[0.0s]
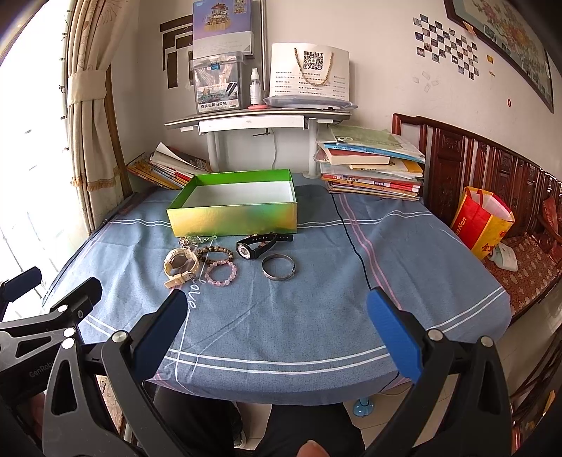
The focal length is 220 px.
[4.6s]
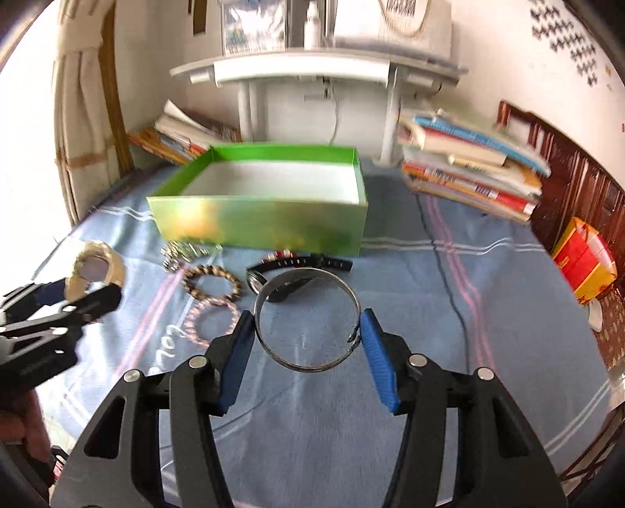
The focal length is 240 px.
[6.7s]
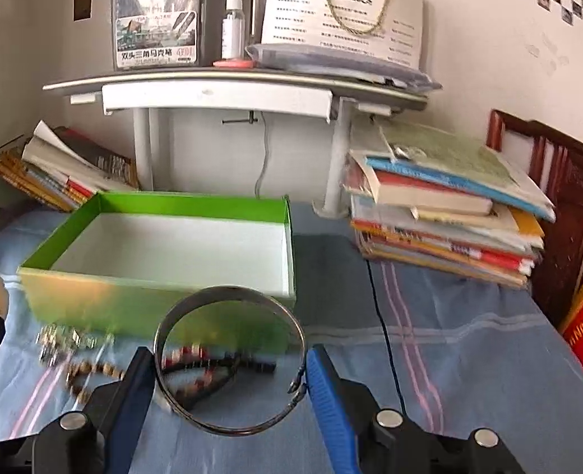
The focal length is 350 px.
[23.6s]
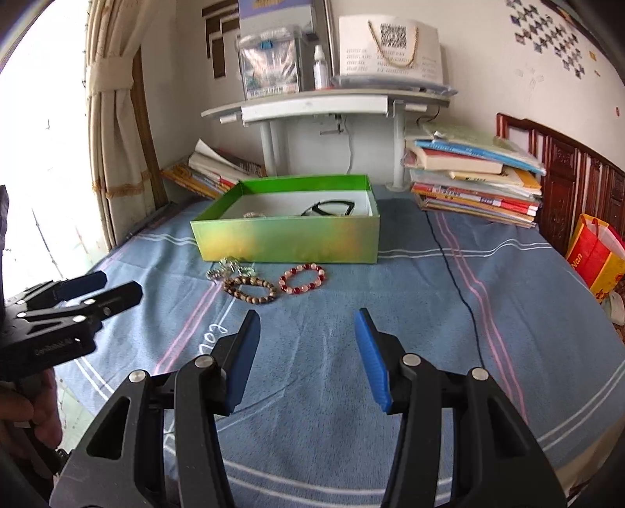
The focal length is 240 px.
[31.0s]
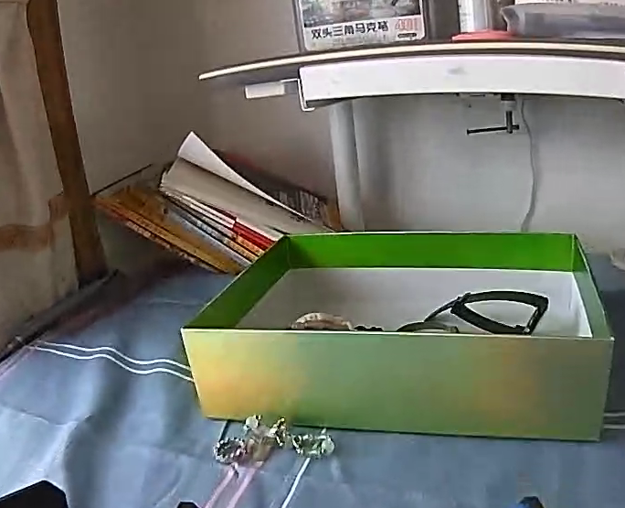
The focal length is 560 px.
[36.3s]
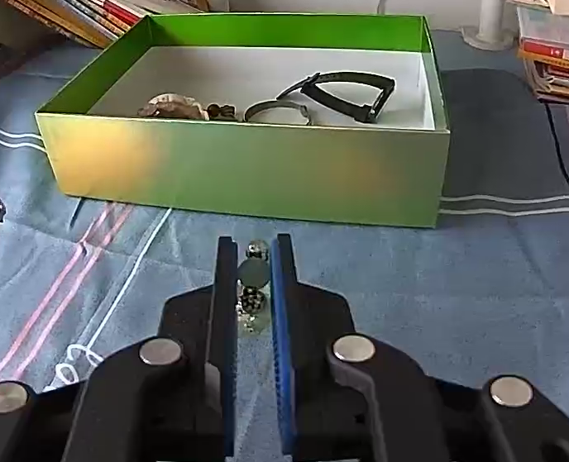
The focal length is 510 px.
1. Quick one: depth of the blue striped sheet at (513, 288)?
28.0 cm
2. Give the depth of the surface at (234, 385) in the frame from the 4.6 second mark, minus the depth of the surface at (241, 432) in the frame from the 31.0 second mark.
-29.9 cm
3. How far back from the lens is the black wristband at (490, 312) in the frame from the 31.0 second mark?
46.7 cm
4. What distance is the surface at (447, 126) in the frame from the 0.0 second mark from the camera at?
63.5 cm
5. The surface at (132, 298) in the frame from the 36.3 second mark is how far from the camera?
29.2 cm
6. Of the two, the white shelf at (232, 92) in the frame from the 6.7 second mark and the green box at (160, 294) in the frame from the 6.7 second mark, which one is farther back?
The white shelf
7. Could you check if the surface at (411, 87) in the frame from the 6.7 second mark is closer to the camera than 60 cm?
Yes
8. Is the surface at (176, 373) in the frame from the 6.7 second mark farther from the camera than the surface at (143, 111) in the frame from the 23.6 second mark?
No
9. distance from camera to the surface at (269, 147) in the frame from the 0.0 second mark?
75.2 cm
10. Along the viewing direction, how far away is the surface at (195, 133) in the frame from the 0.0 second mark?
71.2 cm
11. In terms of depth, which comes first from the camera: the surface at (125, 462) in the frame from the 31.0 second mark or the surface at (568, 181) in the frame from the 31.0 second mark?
The surface at (125, 462) in the frame from the 31.0 second mark
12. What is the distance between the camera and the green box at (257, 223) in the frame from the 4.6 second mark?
26.8 cm
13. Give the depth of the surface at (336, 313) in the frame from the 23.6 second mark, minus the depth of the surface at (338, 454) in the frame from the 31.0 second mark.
-7.1 cm
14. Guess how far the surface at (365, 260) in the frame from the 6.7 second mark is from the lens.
47.7 cm
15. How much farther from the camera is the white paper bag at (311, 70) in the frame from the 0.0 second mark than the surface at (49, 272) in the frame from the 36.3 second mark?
18.9 cm
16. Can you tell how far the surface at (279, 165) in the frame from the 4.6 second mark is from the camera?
41.9 cm
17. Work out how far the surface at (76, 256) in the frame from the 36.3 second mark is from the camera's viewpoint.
31.8 cm
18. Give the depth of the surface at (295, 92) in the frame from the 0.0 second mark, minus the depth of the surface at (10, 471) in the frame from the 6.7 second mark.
49.7 cm
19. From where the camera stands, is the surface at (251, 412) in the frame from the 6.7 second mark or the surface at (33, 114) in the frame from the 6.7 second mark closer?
The surface at (251, 412) in the frame from the 6.7 second mark
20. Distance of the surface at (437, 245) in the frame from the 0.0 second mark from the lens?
39.7 cm
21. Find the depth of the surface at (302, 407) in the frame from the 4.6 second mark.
16.0 cm
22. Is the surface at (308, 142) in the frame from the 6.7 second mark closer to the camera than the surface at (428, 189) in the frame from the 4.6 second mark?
No
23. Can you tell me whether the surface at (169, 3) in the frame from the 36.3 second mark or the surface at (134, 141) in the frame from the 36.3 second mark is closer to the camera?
The surface at (134, 141) in the frame from the 36.3 second mark
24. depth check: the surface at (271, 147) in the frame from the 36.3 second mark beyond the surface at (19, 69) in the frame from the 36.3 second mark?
No
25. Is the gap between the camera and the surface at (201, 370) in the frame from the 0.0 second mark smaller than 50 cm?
Yes
